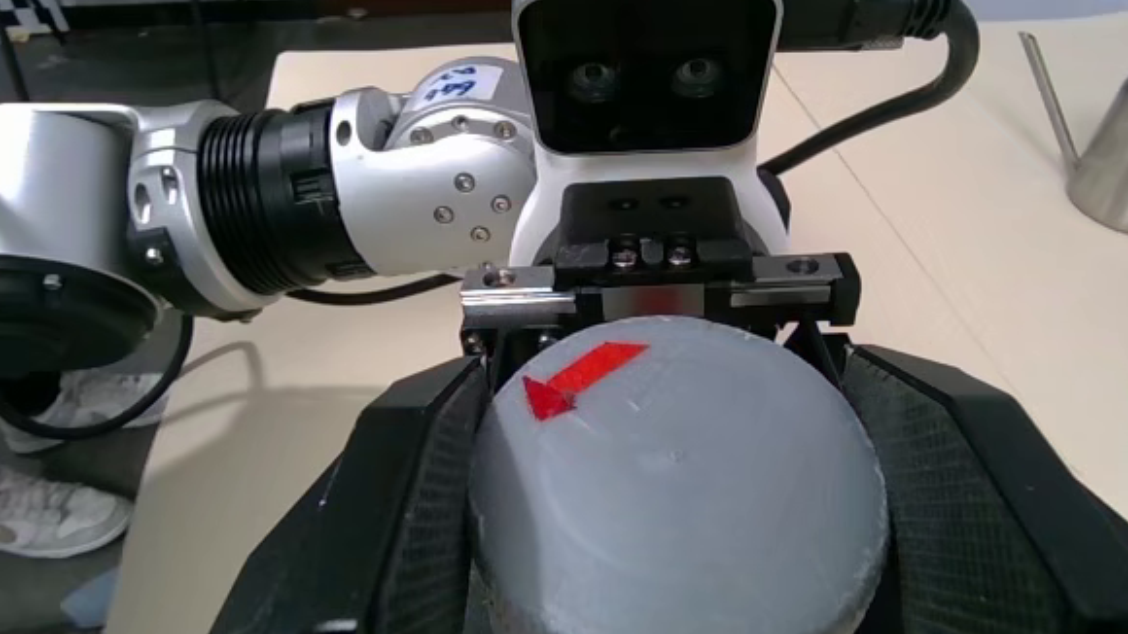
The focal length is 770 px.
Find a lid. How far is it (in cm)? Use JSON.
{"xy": [679, 502], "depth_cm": 8.0}
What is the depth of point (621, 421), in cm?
8.8
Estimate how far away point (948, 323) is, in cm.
43.0
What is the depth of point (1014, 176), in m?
0.544
